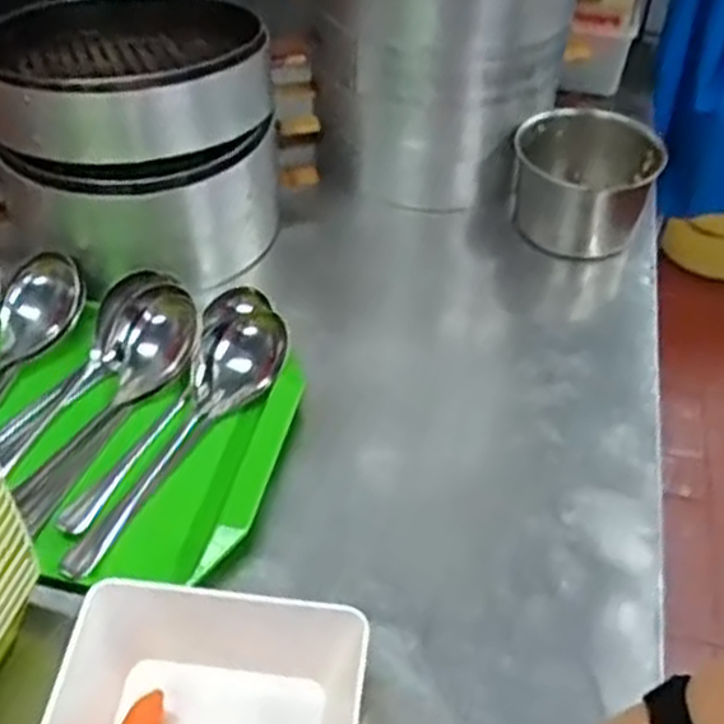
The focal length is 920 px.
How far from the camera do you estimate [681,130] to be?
131.0 cm

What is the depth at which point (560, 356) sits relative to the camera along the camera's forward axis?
872 mm

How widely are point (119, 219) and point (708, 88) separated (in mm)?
854

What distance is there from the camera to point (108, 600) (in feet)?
2.041

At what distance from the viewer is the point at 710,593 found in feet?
5.486

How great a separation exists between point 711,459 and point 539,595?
1.101 meters

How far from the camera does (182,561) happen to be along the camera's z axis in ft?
2.268

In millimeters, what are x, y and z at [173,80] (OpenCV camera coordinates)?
(-165, -247, 811)

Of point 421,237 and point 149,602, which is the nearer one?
point 149,602

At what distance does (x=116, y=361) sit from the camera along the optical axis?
2.761 ft

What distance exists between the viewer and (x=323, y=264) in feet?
3.351

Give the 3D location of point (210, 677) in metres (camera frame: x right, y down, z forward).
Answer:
(-0.106, 0.221, 0.641)

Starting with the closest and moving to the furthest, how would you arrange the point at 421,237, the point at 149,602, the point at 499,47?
the point at 149,602 < the point at 499,47 < the point at 421,237

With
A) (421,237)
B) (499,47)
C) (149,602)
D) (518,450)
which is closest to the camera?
(149,602)

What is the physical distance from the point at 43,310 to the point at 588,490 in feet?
1.654

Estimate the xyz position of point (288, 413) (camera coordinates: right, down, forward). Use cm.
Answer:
(-6.4, 4.5, 80.3)

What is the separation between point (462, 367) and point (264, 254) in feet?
0.866

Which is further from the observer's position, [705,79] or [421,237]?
[705,79]

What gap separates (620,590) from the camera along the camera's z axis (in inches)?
28.26

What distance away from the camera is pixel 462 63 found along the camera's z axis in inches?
35.32

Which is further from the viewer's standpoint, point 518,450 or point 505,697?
point 518,450

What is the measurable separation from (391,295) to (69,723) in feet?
1.924

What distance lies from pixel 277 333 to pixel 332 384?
0.068m
